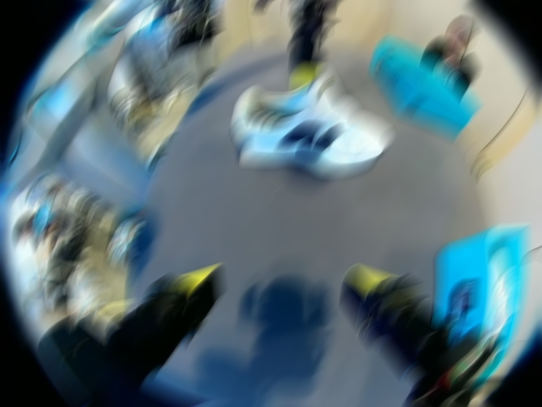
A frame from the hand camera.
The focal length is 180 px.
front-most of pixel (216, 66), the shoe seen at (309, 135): the shoe seen at (309, 135)
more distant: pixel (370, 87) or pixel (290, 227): pixel (370, 87)
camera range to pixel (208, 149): 14.1 in
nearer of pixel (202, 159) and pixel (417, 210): pixel (417, 210)
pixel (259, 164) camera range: 13.2 in
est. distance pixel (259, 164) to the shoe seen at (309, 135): 4.6 in
